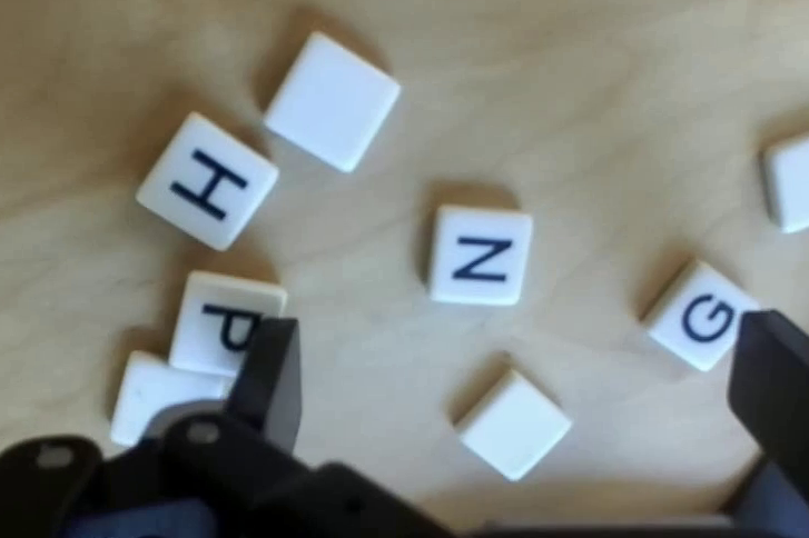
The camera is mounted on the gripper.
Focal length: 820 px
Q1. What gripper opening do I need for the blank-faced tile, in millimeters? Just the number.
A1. 19

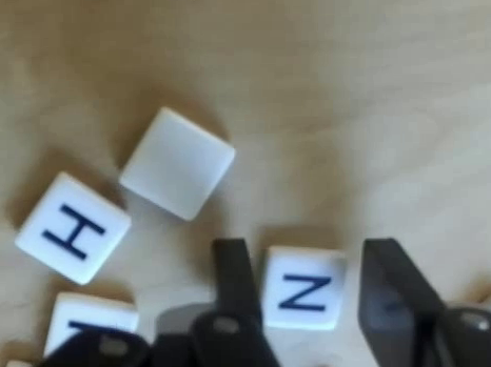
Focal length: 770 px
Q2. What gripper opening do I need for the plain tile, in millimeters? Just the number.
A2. 19

